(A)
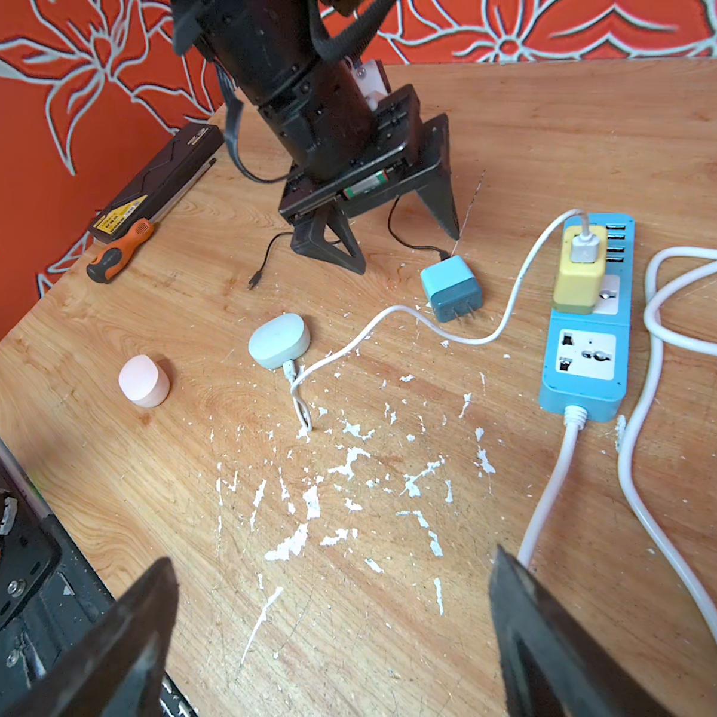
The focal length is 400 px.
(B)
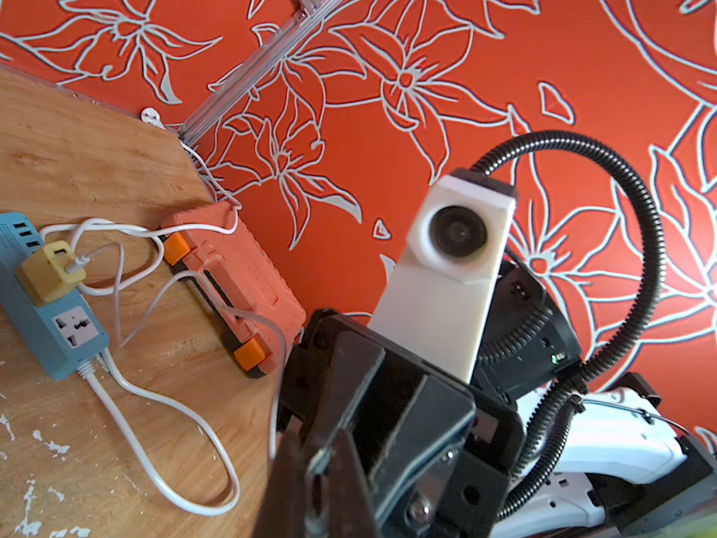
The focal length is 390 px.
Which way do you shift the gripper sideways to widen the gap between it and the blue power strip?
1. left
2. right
2
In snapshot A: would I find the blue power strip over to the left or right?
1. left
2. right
2
